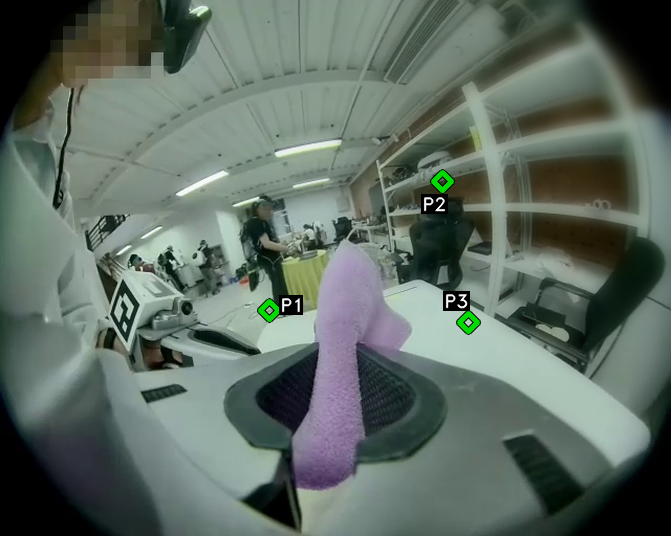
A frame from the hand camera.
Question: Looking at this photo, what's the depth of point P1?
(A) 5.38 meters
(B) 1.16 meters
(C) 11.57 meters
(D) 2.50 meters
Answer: (D) 2.50 meters

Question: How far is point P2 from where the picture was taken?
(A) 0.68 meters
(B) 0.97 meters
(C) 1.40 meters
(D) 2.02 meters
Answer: (D) 2.02 meters

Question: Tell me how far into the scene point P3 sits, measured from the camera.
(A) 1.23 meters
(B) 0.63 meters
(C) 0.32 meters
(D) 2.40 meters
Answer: (C) 0.32 meters

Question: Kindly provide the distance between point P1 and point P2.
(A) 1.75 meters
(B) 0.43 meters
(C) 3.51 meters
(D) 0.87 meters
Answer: (C) 3.51 meters

